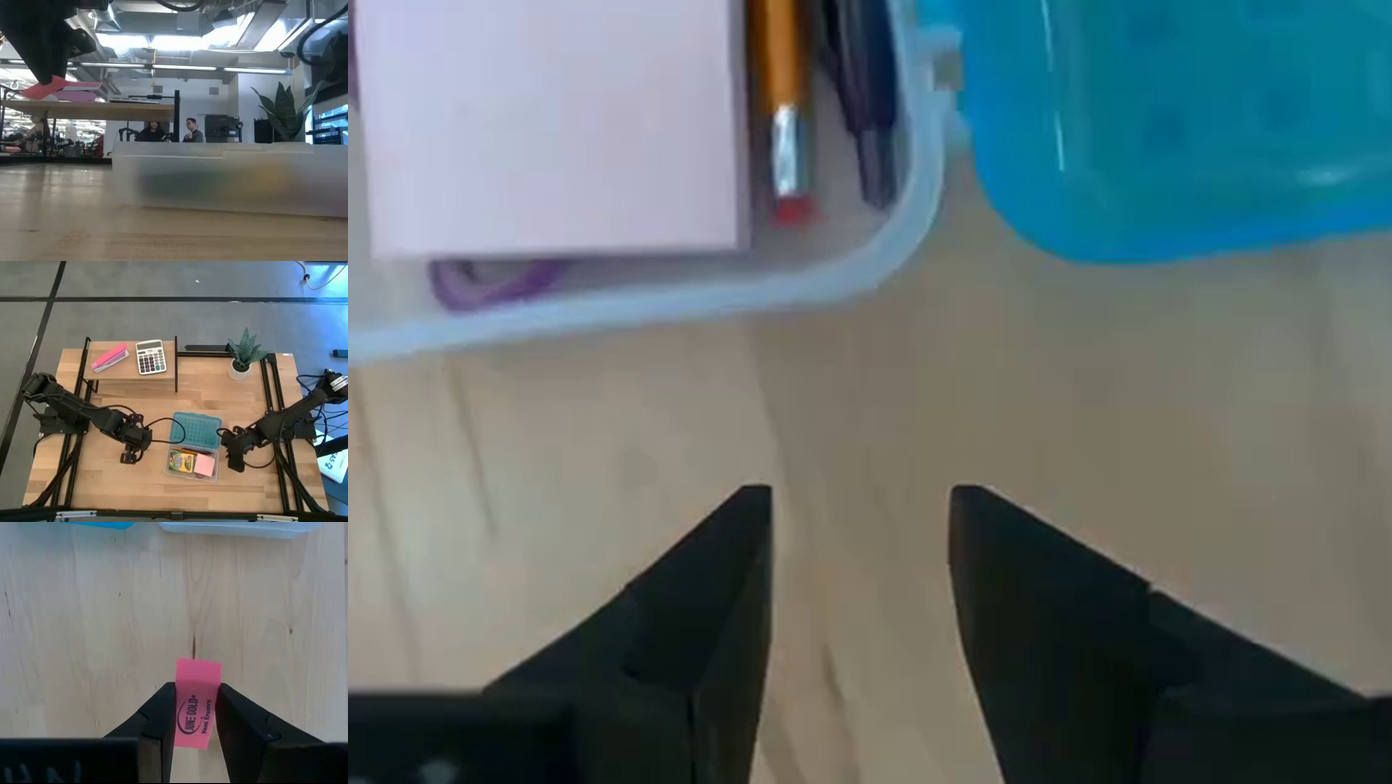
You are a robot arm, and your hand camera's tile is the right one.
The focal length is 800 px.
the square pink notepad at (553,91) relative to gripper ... Left by 0.05 m, up by 0.05 m, forward by 0.05 m
